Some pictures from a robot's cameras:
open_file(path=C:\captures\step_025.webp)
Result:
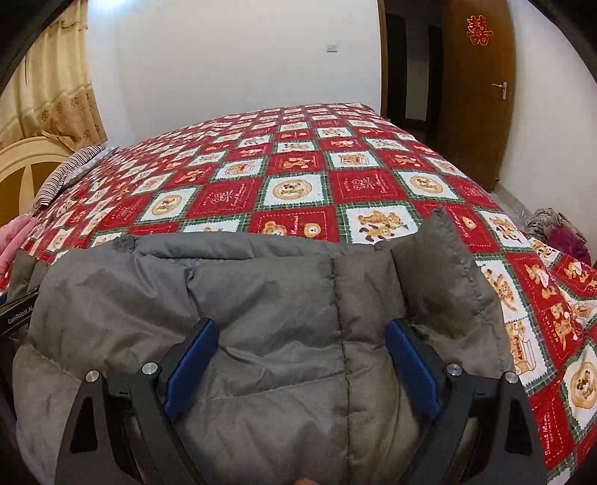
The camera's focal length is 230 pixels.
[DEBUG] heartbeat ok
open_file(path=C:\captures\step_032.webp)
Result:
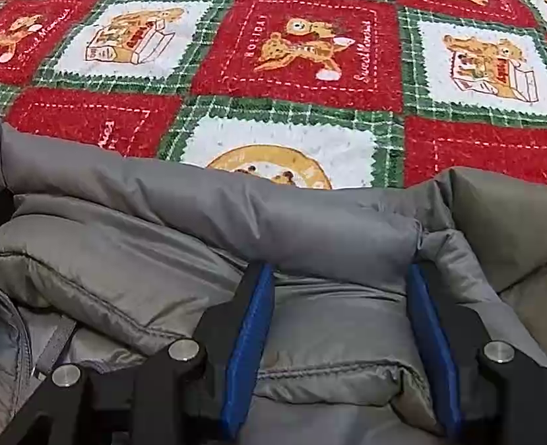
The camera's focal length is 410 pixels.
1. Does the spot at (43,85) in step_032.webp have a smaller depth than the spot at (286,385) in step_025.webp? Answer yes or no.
No
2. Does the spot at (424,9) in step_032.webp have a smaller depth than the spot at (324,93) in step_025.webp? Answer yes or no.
Yes
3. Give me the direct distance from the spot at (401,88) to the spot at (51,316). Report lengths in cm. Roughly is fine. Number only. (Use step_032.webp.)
16
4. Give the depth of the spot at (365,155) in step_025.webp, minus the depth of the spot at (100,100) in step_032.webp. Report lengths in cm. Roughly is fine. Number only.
19
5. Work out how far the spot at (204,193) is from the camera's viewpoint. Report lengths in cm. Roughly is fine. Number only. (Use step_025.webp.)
30
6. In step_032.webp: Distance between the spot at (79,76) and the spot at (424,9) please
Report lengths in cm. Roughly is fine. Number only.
19
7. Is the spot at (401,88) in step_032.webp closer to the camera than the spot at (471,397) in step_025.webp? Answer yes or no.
No
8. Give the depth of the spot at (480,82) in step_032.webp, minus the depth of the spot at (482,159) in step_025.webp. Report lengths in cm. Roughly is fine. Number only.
-121
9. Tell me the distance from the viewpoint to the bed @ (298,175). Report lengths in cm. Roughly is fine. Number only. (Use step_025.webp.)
32
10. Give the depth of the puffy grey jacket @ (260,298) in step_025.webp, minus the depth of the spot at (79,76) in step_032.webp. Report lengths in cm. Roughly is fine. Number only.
-5
